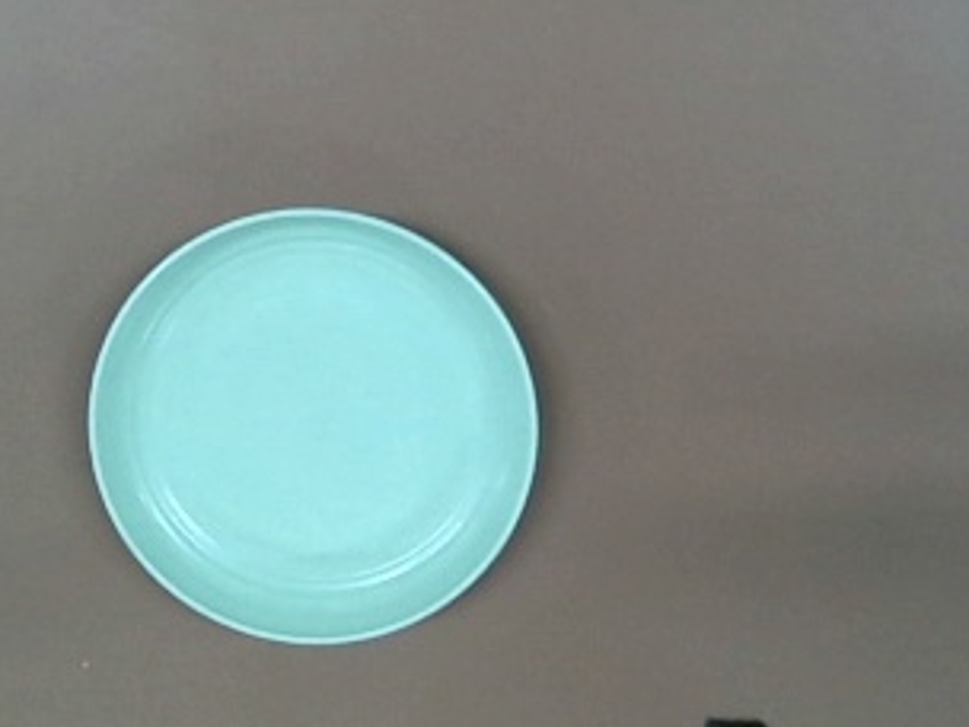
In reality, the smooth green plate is 19.8cm wide.
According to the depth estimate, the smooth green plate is 56.2cm from the camera.
